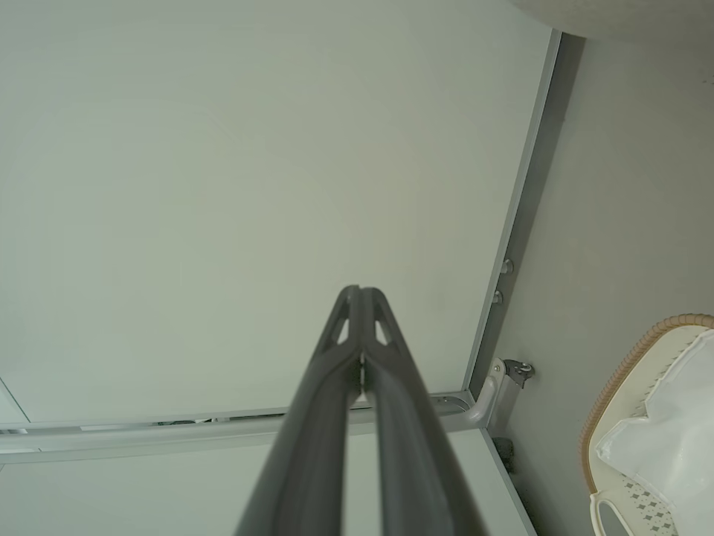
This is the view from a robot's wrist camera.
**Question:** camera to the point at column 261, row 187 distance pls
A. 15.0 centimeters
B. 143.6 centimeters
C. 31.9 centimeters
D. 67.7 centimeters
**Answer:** D.

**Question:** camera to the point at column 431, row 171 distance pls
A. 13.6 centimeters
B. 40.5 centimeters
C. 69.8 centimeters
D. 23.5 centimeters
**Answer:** C.

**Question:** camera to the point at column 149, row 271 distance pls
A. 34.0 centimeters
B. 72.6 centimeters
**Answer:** B.

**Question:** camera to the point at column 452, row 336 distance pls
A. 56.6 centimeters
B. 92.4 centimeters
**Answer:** B.

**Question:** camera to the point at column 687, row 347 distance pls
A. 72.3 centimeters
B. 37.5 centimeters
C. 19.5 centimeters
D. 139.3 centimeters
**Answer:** B.

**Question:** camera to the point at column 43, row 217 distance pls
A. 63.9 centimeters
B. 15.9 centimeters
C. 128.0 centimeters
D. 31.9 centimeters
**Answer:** A.

